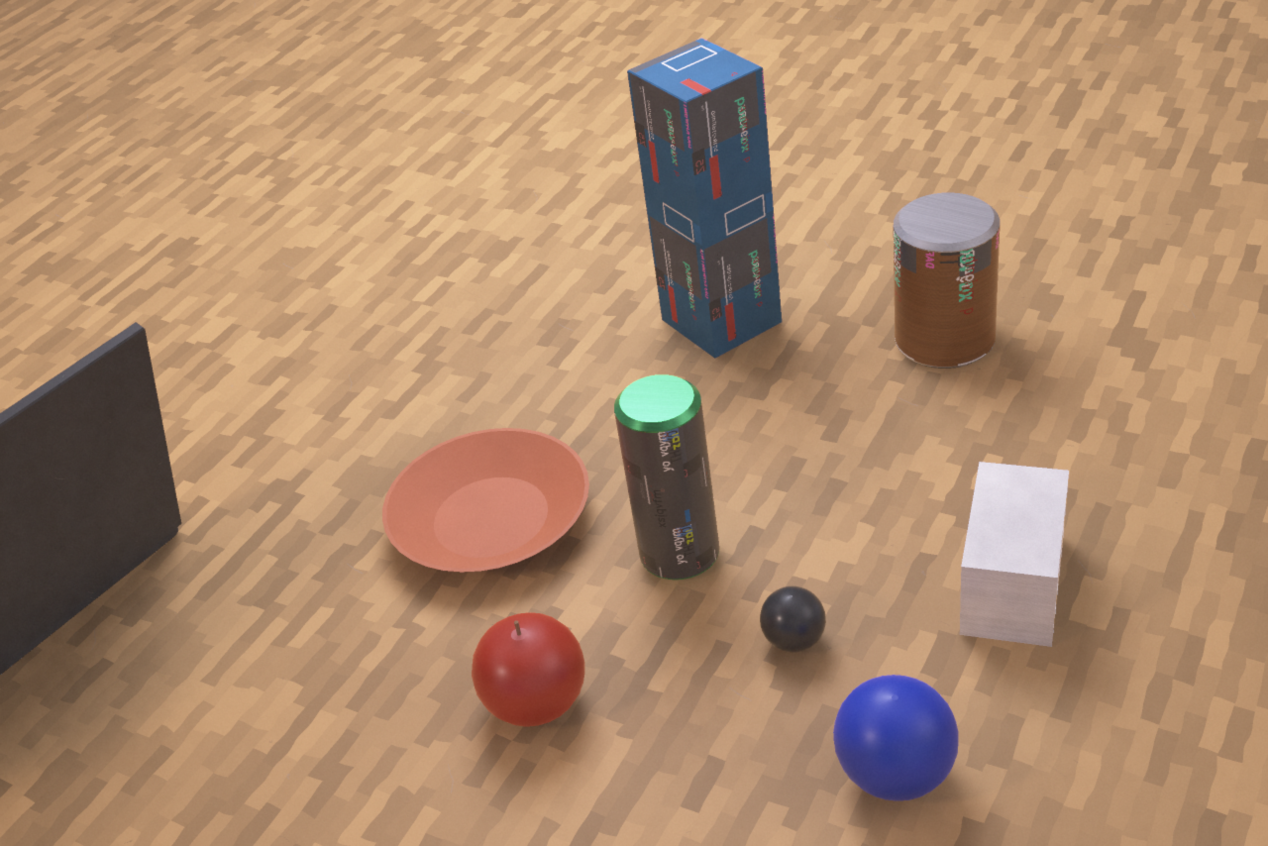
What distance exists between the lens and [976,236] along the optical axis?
39.69 inches

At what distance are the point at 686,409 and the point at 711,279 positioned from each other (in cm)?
23.3

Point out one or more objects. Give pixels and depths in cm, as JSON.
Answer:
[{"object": "ball", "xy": [896, 737], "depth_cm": 75.7}]

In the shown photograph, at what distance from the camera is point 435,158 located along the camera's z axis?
4.661 ft

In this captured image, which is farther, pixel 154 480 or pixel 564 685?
pixel 154 480

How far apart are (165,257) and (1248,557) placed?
3.121 feet

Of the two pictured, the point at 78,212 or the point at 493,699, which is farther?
the point at 78,212

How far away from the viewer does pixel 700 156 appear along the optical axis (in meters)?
1.01

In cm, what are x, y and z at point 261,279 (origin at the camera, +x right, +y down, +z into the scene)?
(-33.0, -12.7, 129.0)

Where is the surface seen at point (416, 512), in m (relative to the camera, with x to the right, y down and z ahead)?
(-0.151, 0.062, 1.012)

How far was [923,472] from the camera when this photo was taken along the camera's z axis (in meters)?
0.99

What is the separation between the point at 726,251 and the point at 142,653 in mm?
492

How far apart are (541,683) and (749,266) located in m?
0.40

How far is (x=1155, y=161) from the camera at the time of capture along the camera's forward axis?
1.25m

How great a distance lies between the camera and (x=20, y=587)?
922 mm

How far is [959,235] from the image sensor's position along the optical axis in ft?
3.32

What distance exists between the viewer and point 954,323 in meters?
1.04

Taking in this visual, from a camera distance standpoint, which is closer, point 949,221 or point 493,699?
point 493,699
